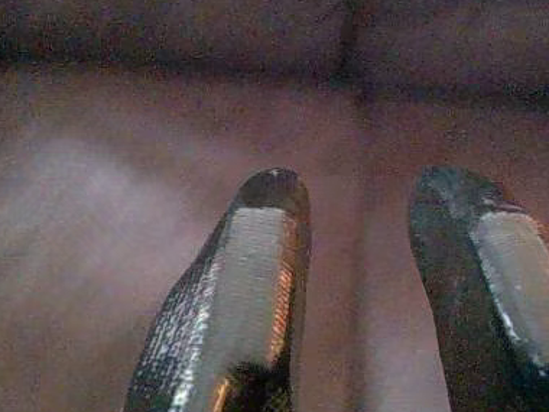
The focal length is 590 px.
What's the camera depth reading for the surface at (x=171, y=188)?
~53.5 cm

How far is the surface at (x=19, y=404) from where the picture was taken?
~41.3 cm

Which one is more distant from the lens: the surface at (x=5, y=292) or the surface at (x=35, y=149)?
The surface at (x=35, y=149)

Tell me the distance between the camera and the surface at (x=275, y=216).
~7.5 cm

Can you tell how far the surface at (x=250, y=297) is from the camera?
~6.4 cm

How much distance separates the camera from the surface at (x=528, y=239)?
~6.6 cm

